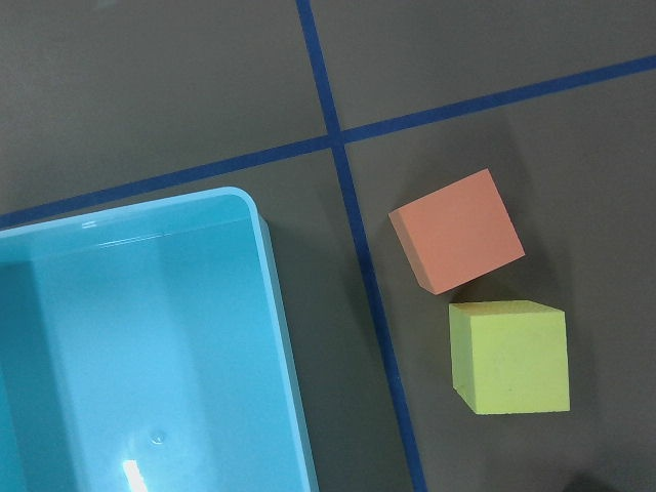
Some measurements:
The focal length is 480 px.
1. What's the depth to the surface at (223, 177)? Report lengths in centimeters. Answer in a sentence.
The camera is separated from the surface at (223, 177) by 37 cm.
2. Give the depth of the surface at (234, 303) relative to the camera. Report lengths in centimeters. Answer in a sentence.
The distance from the camera to the surface at (234, 303) is 37 cm.
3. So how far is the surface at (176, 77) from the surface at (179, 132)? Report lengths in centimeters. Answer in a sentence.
Taking depth into account, the surface at (176, 77) and the surface at (179, 132) are 4 cm apart.
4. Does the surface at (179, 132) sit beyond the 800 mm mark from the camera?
no
